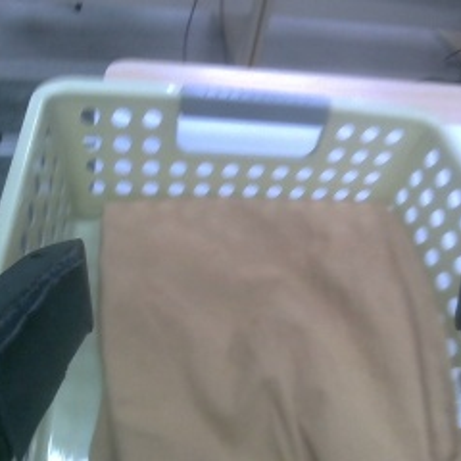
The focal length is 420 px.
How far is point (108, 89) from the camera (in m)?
0.195
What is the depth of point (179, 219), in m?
0.241
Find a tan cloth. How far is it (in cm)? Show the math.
Location: (269, 329)
Edges: (100, 330), (440, 330)
Span in pixels = 440 − 100 = 340 px
Physical span ≈ 16.4 cm
Distance = focal length × physical span ÷ span in pixels = 420 × 16.4 ÷ 340 = 20.3 cm
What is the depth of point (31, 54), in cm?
136.8
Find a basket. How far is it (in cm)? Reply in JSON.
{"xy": [123, 141], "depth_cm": 21.4}
